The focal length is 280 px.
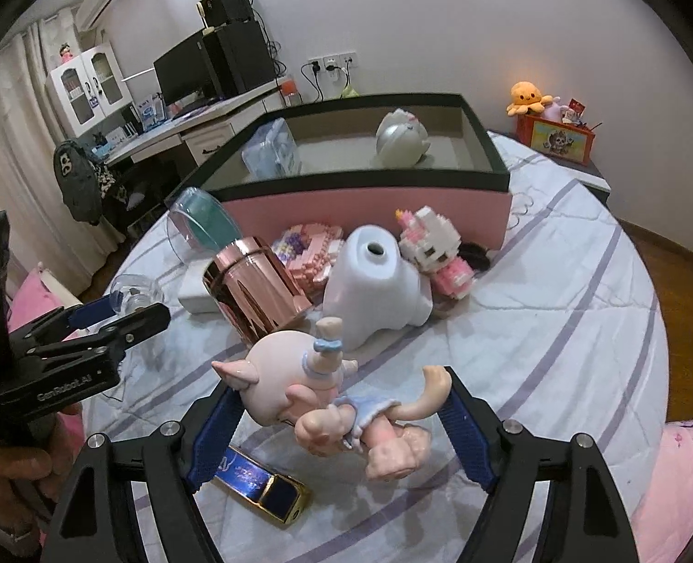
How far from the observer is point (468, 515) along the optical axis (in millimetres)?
82

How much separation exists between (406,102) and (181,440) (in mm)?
390

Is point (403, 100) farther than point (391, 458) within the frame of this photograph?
Yes

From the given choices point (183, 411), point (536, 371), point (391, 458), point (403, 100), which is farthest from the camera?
point (403, 100)

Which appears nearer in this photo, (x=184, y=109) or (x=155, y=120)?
(x=184, y=109)

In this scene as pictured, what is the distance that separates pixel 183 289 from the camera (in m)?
0.181

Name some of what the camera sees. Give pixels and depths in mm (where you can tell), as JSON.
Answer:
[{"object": "silver-white round toy", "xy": [401, 136], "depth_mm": 233}, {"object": "rose-gold tin", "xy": [256, 285], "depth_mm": 138}, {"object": "blue-gold lighter", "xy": [261, 483], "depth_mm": 97}, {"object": "clear tissue pack", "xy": [273, 150]}, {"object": "brick-built bunny", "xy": [436, 248], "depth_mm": 136}]

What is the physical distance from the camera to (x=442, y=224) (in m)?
0.137

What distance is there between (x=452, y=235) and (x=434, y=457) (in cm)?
10.9

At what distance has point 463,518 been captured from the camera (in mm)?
82

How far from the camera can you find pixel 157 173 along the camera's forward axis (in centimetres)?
144.3

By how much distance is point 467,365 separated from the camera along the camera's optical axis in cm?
13.1

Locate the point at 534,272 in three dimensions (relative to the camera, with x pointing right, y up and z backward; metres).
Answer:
(0.124, 0.007, -0.158)

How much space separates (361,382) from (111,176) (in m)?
1.953

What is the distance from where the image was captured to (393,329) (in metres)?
0.145

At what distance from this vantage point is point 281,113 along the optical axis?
0.351m

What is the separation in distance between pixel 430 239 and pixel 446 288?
1.12 inches

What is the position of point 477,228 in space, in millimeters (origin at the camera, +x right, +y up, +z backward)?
(86, 36, -171)
